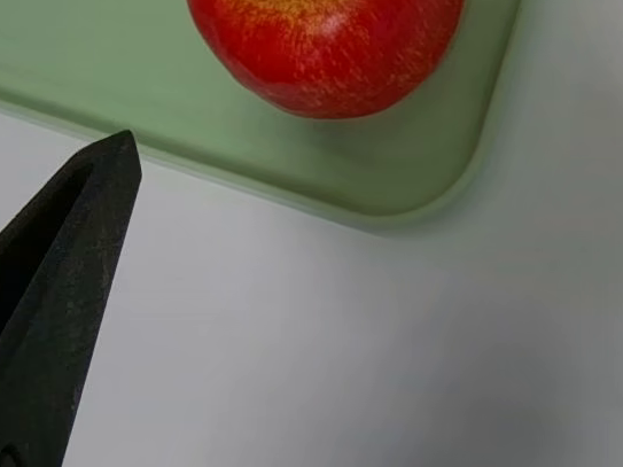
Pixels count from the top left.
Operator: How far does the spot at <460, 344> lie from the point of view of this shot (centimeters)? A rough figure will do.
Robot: 24
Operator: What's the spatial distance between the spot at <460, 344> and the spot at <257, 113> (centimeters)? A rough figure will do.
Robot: 11
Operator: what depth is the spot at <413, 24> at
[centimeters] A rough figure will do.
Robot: 19
